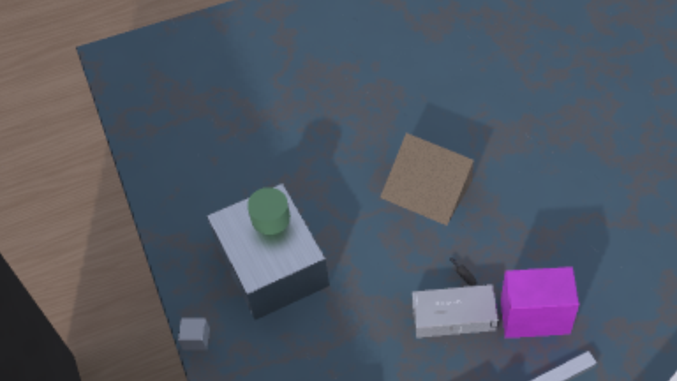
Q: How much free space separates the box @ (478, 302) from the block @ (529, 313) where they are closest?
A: Approx. 7 millimeters
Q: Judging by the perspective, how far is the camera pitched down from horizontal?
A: Approx. 56 degrees
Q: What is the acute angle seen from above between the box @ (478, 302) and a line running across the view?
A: Approx. 3 degrees
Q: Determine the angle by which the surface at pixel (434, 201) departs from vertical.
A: Approx. 58 degrees
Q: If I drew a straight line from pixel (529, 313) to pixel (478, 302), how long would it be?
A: Approx. 59 millimeters
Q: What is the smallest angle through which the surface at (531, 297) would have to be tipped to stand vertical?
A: Approx. 89 degrees
